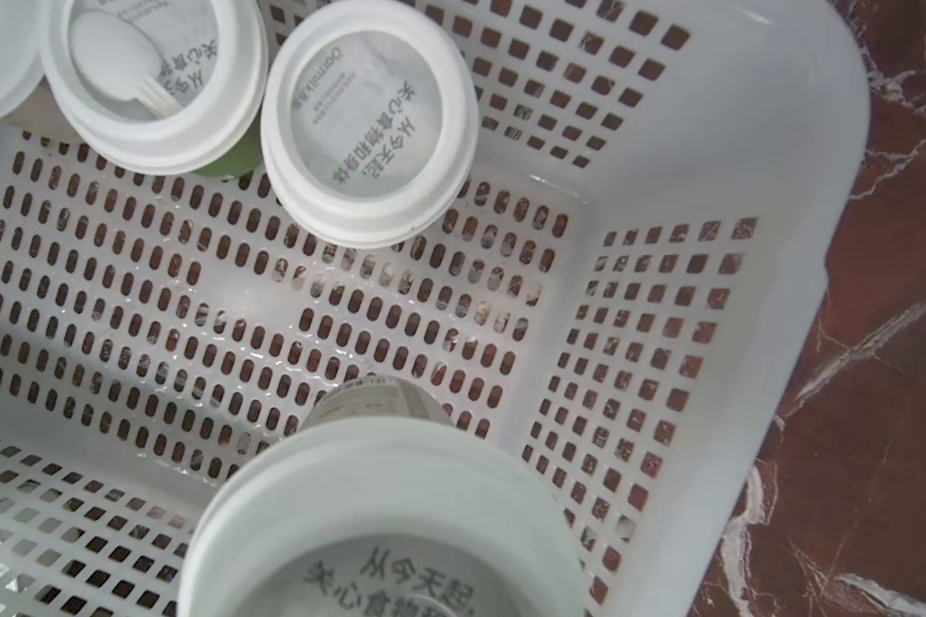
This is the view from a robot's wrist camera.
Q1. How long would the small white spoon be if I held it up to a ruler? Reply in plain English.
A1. At its longest, the small white spoon measures roughly 0.042 meters.

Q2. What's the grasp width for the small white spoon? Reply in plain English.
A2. The real width of the small white spoon is roughly 0.023 meters.

